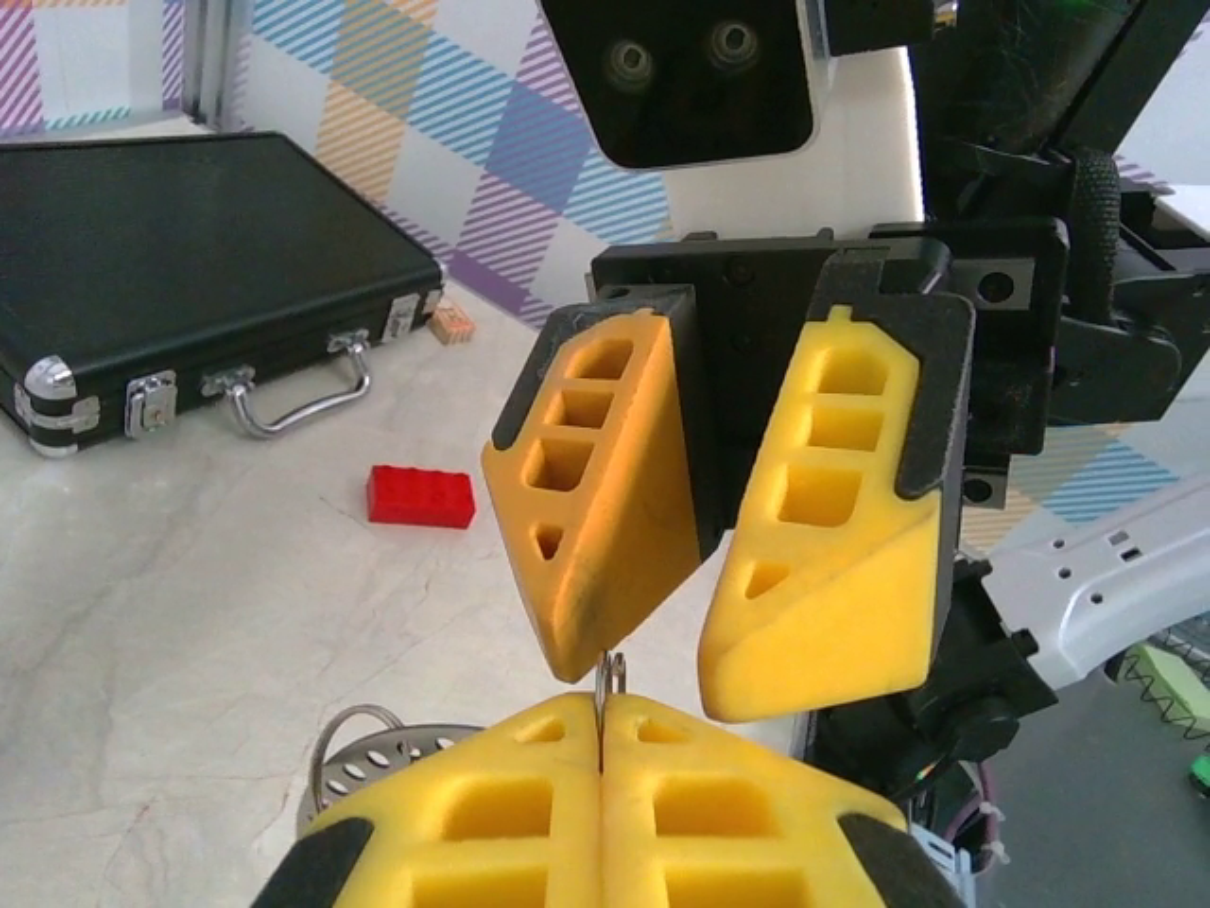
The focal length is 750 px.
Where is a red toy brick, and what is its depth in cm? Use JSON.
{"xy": [420, 496], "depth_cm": 46.0}
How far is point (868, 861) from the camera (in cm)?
5.7
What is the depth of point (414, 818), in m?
0.06
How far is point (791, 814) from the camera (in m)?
0.06
